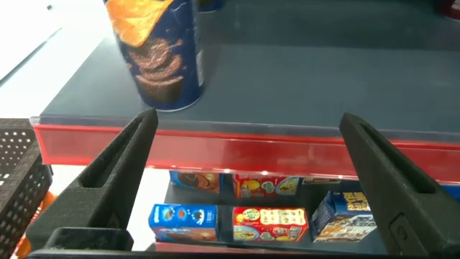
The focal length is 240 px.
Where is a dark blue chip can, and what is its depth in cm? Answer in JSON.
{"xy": [164, 61], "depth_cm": 17.9}
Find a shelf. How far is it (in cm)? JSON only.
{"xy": [302, 79], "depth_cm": 24.4}
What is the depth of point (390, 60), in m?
0.267
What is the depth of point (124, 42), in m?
0.172
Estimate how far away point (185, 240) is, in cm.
49.9
